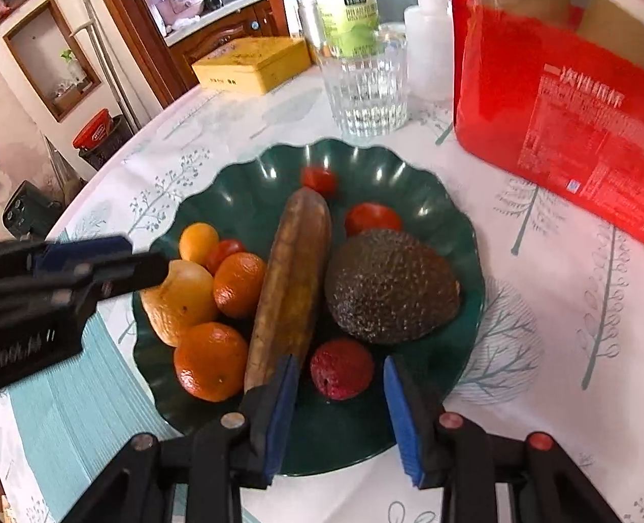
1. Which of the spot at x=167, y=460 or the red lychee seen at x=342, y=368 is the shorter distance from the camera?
spot at x=167, y=460
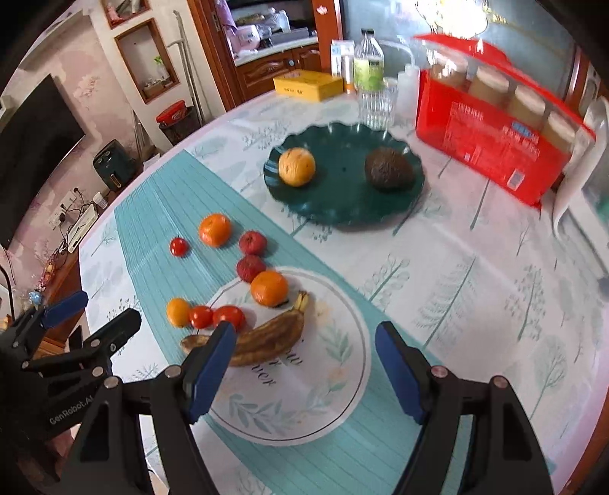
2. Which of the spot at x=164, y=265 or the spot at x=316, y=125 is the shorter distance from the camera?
spot at x=164, y=265
